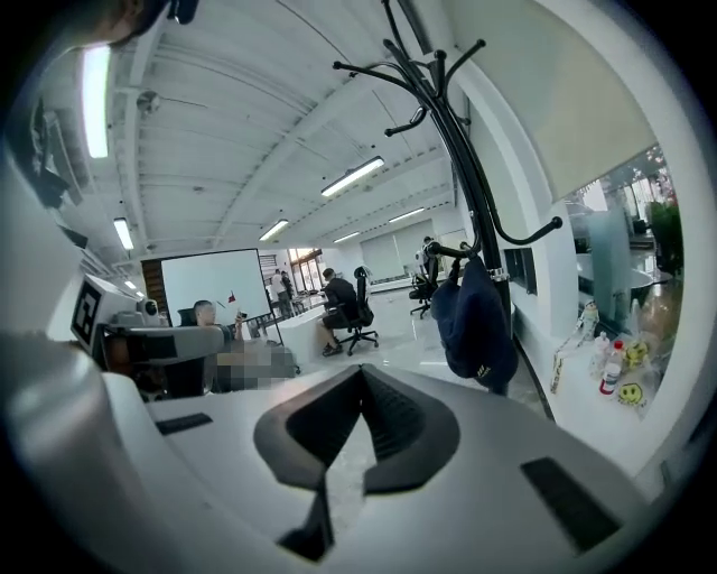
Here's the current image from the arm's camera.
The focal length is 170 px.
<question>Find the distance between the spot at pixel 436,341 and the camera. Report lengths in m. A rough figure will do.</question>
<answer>2.0 meters.</answer>
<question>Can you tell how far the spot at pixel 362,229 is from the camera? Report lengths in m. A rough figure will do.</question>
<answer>4.3 meters.</answer>
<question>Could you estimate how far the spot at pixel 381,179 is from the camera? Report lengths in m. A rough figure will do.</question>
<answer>3.1 meters.</answer>
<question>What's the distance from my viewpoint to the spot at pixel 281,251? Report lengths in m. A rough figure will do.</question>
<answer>4.3 meters.</answer>
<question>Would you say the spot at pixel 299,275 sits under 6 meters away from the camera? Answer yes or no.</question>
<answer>Yes.</answer>
